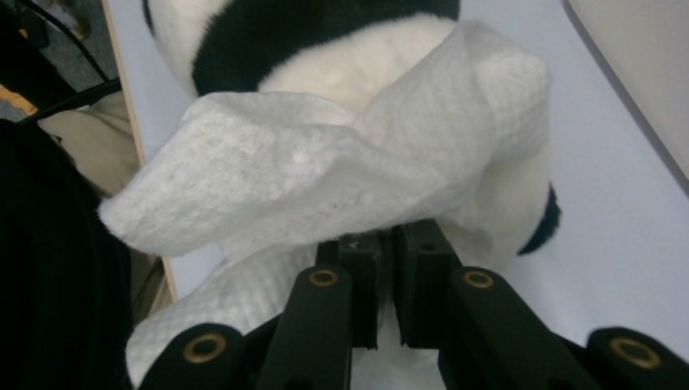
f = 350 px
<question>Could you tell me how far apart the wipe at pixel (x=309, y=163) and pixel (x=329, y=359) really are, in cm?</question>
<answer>~4.5cm</answer>
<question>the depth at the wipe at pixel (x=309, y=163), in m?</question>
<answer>~0.082m</answer>
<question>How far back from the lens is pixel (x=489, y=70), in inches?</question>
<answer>~3.5in</answer>
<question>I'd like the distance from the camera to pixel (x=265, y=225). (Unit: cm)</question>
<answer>~9.2cm</answer>
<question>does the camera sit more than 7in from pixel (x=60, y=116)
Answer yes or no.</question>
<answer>Yes</answer>
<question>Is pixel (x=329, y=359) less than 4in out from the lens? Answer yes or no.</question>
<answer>Yes</answer>
